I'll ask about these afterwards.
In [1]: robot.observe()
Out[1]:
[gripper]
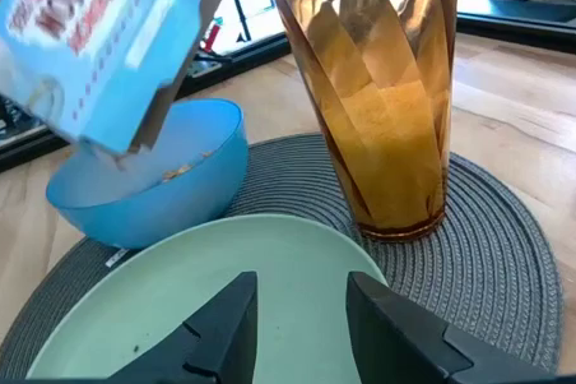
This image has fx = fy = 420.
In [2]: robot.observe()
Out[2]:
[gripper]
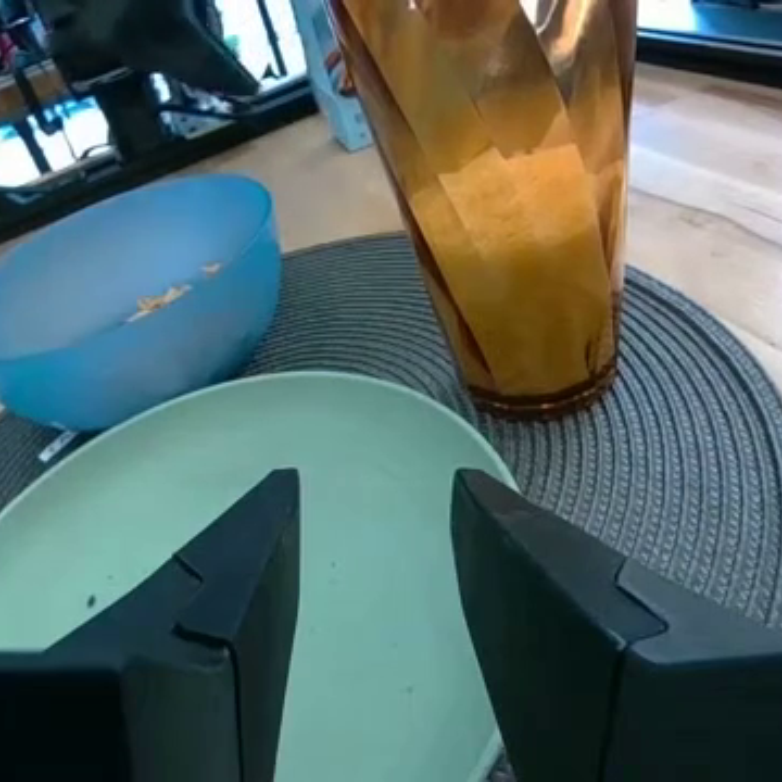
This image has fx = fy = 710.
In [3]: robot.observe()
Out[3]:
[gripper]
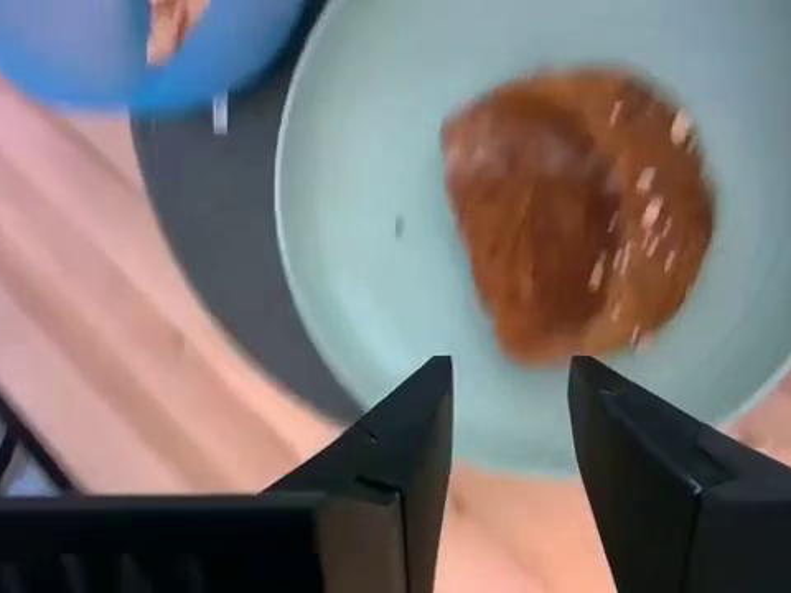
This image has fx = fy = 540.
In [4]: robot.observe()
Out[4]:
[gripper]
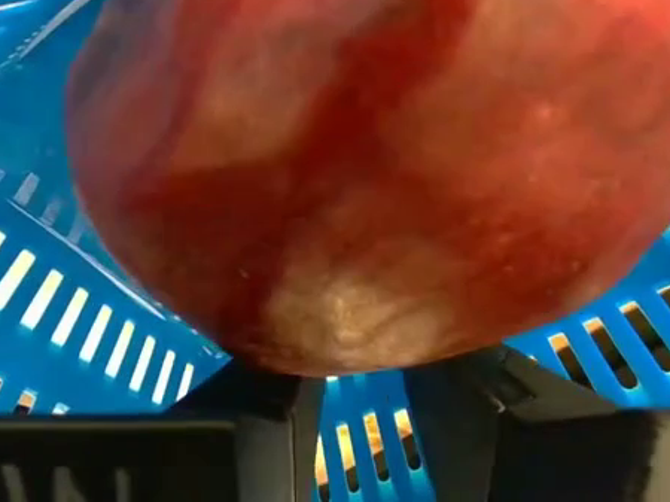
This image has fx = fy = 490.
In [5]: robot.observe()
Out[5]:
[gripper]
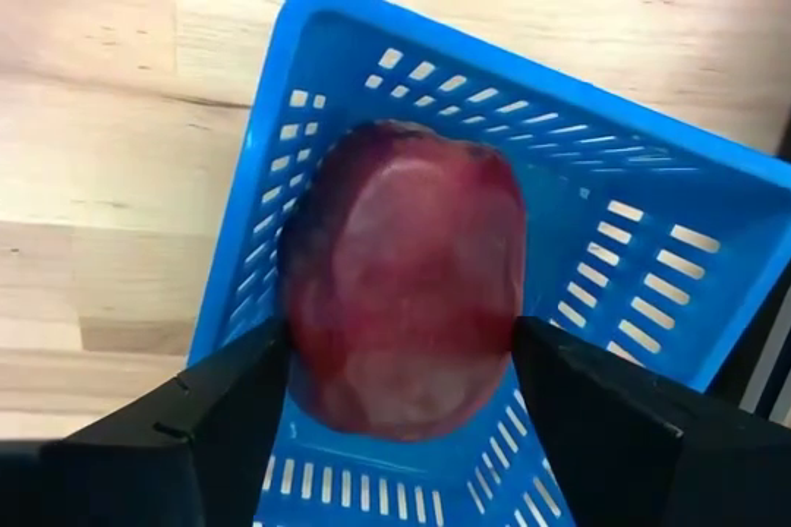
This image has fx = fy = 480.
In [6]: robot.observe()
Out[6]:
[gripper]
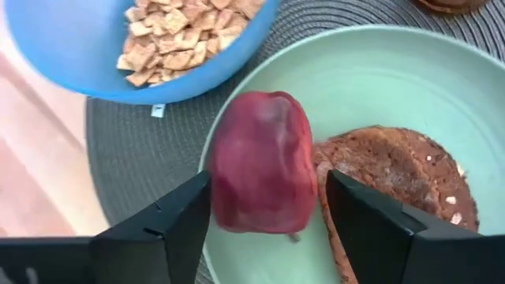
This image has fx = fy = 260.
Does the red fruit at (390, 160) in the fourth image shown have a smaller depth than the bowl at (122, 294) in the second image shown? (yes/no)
Yes.
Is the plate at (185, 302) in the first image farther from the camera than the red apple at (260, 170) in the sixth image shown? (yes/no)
Yes.
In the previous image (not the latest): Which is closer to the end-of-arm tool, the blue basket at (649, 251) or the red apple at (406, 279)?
The red apple.
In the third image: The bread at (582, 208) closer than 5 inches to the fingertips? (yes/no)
Yes.
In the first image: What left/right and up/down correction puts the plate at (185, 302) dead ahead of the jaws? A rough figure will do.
3 inches to the left and 3 inches down.
